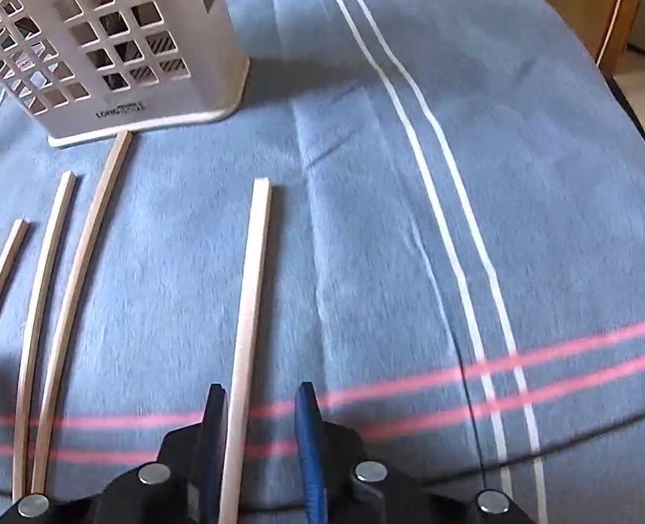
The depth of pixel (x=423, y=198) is 17 centimeters.
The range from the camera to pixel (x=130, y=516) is 6 centimeters.
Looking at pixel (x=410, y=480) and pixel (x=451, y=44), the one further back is pixel (x=451, y=44).
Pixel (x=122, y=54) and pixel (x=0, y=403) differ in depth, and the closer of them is pixel (x=0, y=403).
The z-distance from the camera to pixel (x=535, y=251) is 15 centimeters.
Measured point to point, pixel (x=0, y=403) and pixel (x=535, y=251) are 25 centimeters apart.
